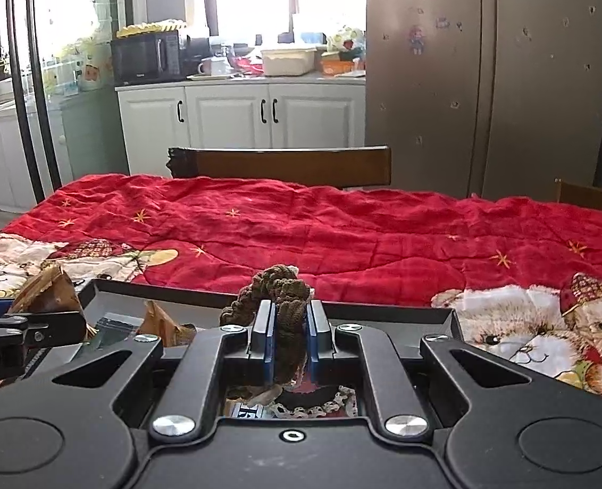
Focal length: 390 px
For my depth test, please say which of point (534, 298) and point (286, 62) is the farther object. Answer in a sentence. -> Point (286, 62) lies farther out.
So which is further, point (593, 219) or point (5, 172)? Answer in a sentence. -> Point (5, 172) is further.
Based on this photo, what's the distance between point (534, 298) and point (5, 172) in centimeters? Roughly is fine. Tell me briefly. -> Roughly 295 centimetres in a straight line.
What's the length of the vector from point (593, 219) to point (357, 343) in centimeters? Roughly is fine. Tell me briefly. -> Approximately 57 centimetres.
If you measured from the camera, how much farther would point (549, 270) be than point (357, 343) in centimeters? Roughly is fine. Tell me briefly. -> 29 centimetres, approximately.
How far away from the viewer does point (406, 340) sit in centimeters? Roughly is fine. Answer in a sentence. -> That's 30 centimetres.
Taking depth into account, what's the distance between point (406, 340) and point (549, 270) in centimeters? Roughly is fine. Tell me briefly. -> Looks like 22 centimetres.
